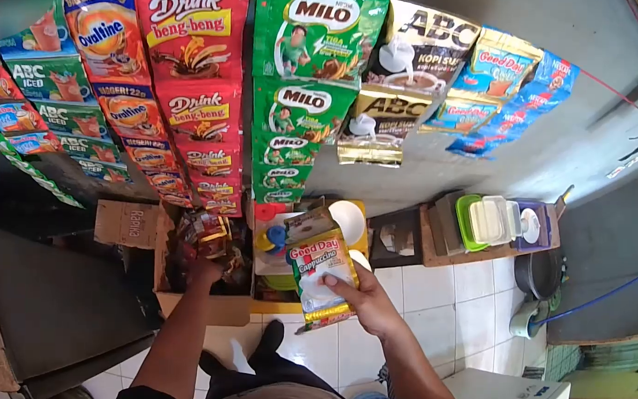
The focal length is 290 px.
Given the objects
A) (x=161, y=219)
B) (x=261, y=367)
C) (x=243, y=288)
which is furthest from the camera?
(x=261, y=367)

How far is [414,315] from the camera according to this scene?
5.133 feet

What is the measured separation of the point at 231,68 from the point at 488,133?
1.085 feet

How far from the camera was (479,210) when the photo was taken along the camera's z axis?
917mm

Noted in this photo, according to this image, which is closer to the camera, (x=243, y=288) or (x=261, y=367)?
(x=243, y=288)

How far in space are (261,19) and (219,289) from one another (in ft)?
2.225

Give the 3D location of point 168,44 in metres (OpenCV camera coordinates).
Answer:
(-0.119, -0.124, 0.180)

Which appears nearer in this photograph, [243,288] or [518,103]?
[518,103]

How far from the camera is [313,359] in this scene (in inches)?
54.94

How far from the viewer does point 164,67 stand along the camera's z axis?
199 millimetres

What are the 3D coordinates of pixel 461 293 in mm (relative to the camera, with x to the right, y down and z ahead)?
(945, 624, 1641)

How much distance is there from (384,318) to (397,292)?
1342 mm

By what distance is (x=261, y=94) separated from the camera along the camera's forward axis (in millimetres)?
255

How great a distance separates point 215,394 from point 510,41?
100.9 centimetres

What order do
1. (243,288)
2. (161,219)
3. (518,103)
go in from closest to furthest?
(518,103) < (161,219) < (243,288)

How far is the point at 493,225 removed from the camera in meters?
0.918

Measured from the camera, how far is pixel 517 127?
0.312 metres

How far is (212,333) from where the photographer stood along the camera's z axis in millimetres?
1359

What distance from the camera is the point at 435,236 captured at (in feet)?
3.919

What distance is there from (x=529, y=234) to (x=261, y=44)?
5.490 feet

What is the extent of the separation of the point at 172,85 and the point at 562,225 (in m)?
2.544

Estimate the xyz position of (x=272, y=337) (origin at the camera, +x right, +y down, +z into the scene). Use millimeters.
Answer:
(-227, 703, 1313)
